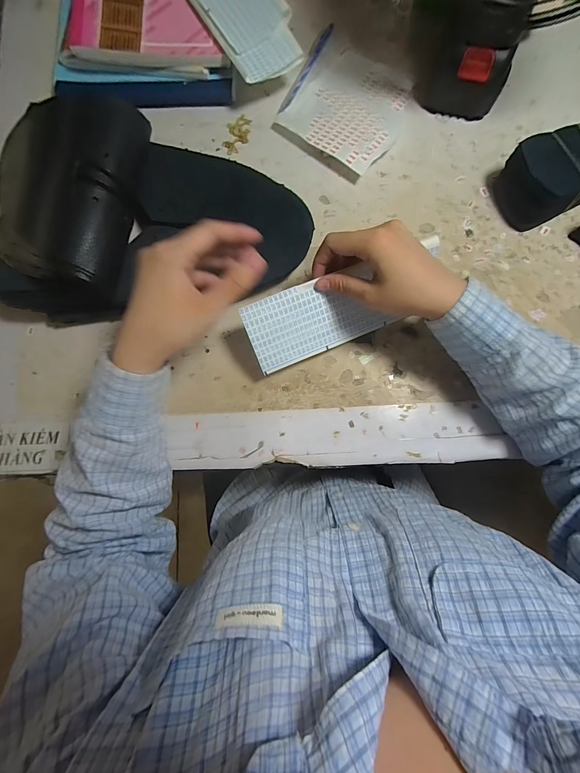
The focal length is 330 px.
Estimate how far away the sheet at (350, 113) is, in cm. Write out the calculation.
Edges: (305, 77), (398, 135)
True size across the view ≈ 12.8 cm
Size in the image = √((398 − 305)² + (135 − 77)²) = 110 px
Distance from the camera = focal length × true size / size in the image = 330 × 12.8 / 110 = 38.4 cm
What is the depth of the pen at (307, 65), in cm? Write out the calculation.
Edges: (333, 23), (279, 113)
True size across the view ≈ 12.5 cm
Size in the image = √((333 − 279)² + (113 − 23)²) = 105 px
Distance from the camera = focal length × true size / size in the image = 330 × 12.5 / 105 = 39.3 cm
